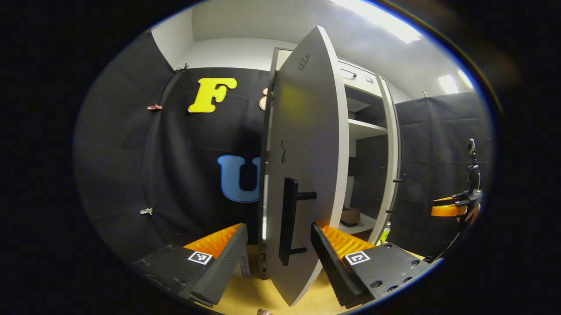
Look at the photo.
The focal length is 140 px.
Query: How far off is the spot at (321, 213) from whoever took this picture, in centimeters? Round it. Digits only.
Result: 14
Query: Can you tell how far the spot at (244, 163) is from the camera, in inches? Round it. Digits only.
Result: 34
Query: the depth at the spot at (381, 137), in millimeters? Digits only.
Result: 504
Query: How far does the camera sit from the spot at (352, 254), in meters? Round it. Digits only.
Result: 0.06
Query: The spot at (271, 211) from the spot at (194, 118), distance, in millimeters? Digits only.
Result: 799
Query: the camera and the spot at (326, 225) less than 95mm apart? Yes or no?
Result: No
